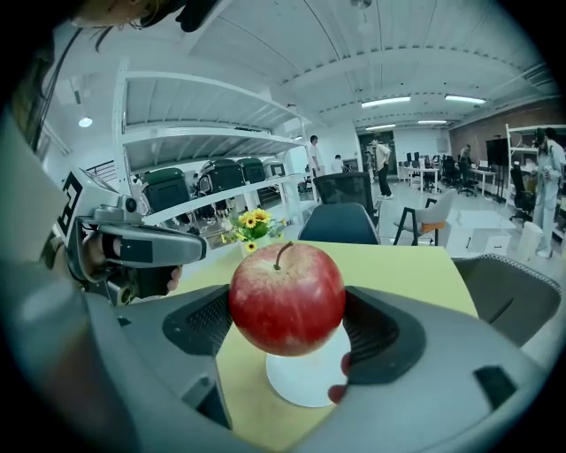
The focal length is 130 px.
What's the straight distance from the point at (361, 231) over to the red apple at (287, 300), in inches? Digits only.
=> 27.5
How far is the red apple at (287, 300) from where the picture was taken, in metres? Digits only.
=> 0.057
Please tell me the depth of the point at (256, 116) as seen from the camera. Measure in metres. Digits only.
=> 1.399
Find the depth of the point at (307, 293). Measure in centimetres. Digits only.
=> 5.8
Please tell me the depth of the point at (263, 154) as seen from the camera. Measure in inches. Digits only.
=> 74.4
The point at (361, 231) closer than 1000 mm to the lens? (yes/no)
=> Yes.
